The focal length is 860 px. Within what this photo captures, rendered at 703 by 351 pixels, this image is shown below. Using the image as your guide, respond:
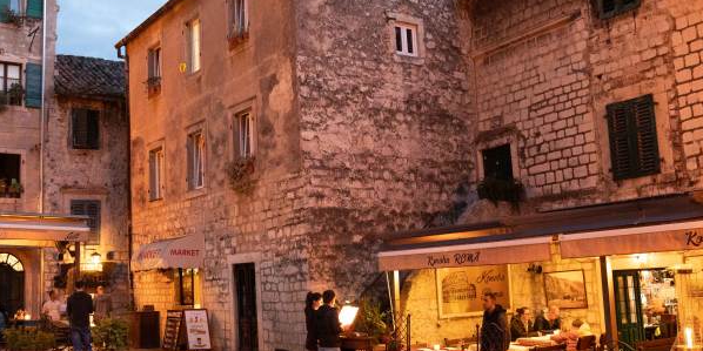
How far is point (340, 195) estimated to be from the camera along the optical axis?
15.4 meters

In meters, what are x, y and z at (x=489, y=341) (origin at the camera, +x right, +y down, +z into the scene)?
(1.87, 2.26, 12.17)

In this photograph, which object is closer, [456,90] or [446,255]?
[446,255]

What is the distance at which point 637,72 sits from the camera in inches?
568

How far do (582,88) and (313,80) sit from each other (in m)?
4.66

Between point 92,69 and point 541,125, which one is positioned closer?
point 541,125

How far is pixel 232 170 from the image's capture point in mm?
17044

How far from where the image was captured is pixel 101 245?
2290cm

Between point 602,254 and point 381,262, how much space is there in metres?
3.99

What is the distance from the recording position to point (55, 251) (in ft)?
72.3

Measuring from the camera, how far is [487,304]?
12.6m

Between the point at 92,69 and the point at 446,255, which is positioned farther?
the point at 92,69

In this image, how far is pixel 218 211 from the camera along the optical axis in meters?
17.9

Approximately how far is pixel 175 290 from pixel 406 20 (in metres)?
8.43

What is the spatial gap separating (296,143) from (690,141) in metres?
6.26

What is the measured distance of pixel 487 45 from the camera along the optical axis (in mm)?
17297

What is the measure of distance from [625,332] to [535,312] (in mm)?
1771

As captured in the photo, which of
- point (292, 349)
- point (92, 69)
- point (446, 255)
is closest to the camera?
point (446, 255)

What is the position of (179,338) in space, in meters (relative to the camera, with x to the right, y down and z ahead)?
(-3.69, 3.51, 18.38)

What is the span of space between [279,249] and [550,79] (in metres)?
5.78

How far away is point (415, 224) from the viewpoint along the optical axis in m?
16.3

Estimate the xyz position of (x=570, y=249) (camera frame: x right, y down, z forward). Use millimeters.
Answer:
(2741, 926, 11246)

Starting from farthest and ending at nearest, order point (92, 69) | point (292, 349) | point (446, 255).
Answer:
point (92, 69) → point (292, 349) → point (446, 255)
